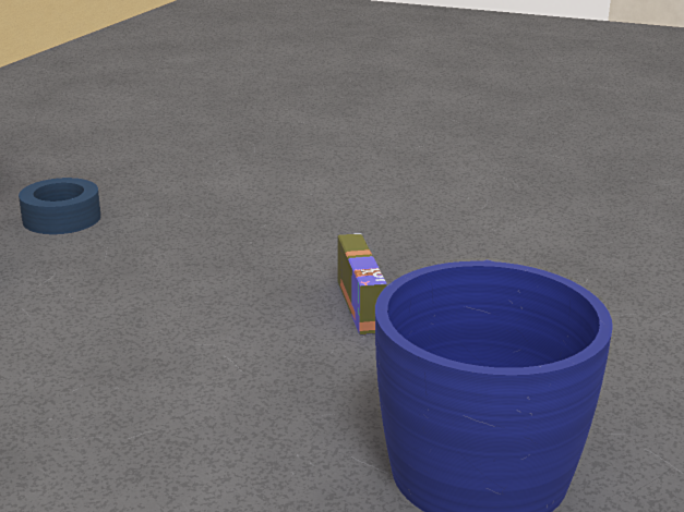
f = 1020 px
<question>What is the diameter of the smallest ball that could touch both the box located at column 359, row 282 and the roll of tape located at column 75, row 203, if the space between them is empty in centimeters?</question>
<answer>18</answer>
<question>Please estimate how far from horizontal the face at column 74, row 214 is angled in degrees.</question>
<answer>90</answer>
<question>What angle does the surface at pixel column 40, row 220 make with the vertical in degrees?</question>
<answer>0</answer>
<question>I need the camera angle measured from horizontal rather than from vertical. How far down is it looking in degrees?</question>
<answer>26</answer>
